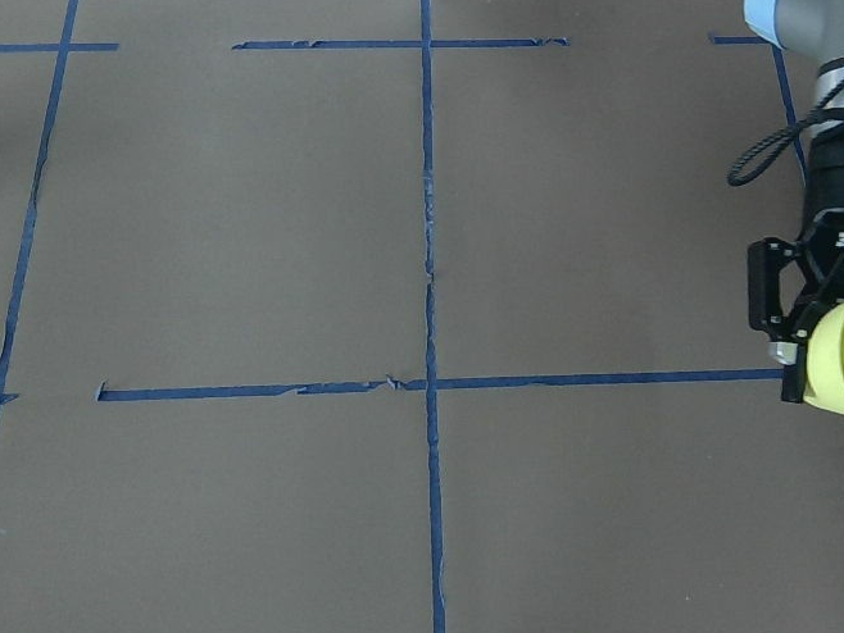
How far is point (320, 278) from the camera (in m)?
0.88
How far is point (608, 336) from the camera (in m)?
0.86
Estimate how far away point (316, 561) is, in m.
0.77
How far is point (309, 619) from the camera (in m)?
0.75
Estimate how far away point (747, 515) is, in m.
0.80
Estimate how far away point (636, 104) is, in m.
0.97
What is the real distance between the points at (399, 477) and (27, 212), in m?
0.46
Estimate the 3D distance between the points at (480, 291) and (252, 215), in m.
0.24
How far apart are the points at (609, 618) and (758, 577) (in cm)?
13.8
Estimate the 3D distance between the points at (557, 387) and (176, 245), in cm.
40.3
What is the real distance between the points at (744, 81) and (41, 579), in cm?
85.8
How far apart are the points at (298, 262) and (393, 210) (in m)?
0.11
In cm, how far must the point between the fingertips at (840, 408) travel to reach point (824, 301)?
7.2
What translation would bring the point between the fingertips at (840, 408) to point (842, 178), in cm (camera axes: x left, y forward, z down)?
0.4, -1.1, -14.9
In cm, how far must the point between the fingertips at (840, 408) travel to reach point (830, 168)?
15.7
